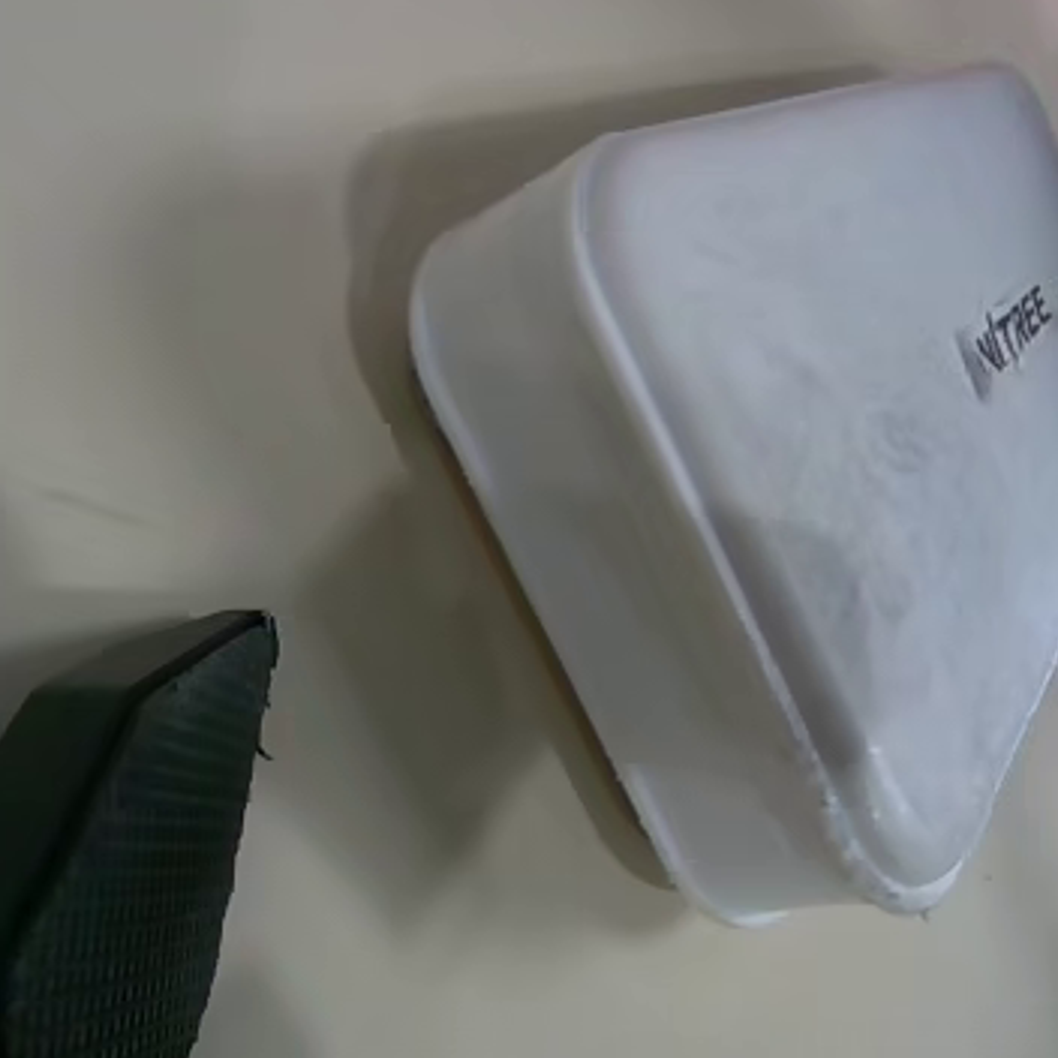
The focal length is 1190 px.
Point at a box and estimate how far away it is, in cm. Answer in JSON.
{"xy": [795, 449], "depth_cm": 11.2}
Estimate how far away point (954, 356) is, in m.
0.149
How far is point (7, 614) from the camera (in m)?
0.095
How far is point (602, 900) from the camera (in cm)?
13.1
